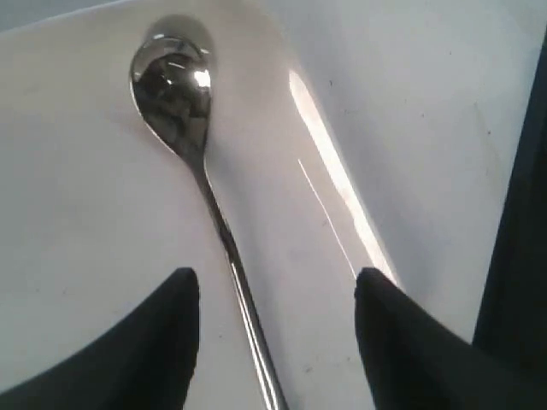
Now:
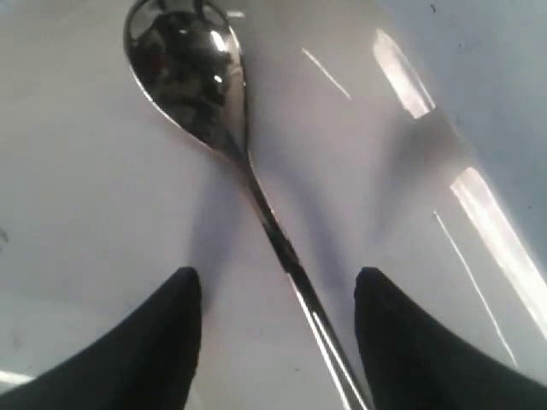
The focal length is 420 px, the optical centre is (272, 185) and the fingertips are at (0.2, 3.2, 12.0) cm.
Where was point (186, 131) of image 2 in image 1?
[162, 139]
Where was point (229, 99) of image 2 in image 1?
[200, 120]
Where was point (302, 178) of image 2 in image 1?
[241, 184]
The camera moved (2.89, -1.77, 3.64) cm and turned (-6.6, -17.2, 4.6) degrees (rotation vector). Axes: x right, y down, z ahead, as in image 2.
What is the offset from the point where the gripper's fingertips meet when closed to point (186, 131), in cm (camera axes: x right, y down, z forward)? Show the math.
Same point in image 1: (162, 139)
Lens distortion: small
Corrected for the turn = (162, 139) rotated by (6.6, 17.2, -4.6) degrees = (285, 95)
Disparity in x = 285 - 186 = 99 px
Pixels from centre = 285 - 272 = 13 px
Depth = (focal length · move right - pixels from centre · move ahead) / disparity = (420 · 2.89 - 13 · 3.64) / 99 = (1213.8 - 47.32) / 99 = 1166.48 / 99 = 11.8 cm
Right of the camera = (x - centre x) · depth / focal length = (186 - 272) · 11.8 / 420 = -2.4 cm
Down from the camera = (y - centre y) · depth / focal length = (131 - 185) · 11.8 / 420 = -1.5 cm
Offset = (right, down, depth) - fingertips = (-2.4, -1.5, 11.8) - (0.2, 3.2, 12.0) = (-2.6, -4.7, -0.2) cm
Between the fingers? no
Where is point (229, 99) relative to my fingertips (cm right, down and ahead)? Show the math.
Same point in image 1: (200, 120)
Lens distortion: small
Corrected for the turn = (200, 120) rotated by (6.6, 17.2, -4.6) degrees = (320, 71)
Disparity in x = 320 - 229 = 91 px
Pixels from centre = 320 - 272 = 48 px
Depth = (focal length · move right - pixels from centre · move ahead) / disparity = (420 · 2.89 - 48 · 3.64) / 91 = (1213.8 - 174.72) / 91 = 1039.08 / 91 = 11.4 cm
Right of the camera = (x - centre x) · depth / focal length = (229 - 272) · 11.4 / 420 = -1.2 cm
Down from the camera = (y - centre y) · depth / focal length = (99 - 185) · 11.4 / 420 = -2.3 cm
Offset = (right, down, depth) - fingertips = (-1.2, -2.3, 11.4) - (0.2, 3.2, 12.0) = (-1.4, -5.5, -0.6) cm
Between the fingers? no
